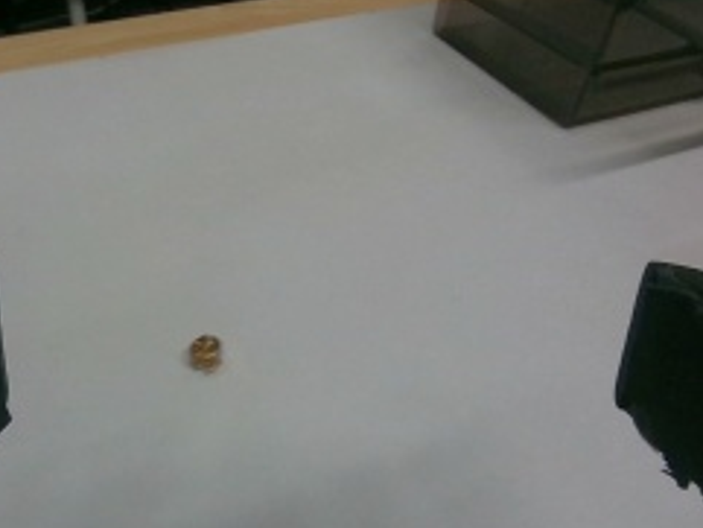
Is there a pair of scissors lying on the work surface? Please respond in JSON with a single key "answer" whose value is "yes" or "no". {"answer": "no"}
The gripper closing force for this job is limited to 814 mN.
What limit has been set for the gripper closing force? 814 mN
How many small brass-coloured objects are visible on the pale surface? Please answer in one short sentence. There is one small brass-coloured object on the pale surface.
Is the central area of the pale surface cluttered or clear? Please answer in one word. Clear
Looking at this photo, what's the depth of the surface at [345, 476]? Reply in plain English. It's 208 millimetres away.
